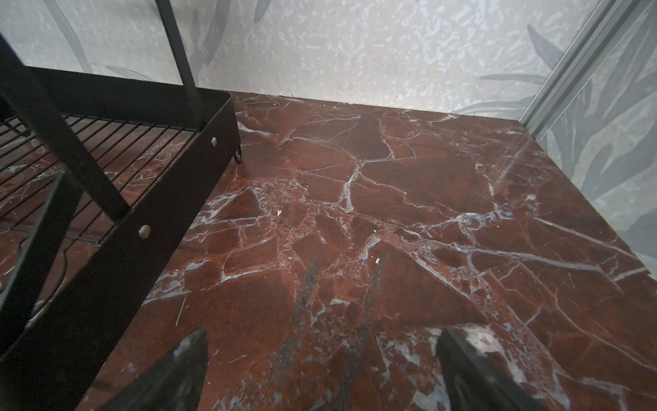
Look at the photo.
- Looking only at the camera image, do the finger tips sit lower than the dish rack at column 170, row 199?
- Yes.
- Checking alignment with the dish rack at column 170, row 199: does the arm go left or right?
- I'm going with left.
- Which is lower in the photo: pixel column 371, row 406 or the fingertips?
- In the photo, pixel column 371, row 406 appears lower than the fingertips.
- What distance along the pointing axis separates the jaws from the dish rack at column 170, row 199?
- Still 88 millimetres.
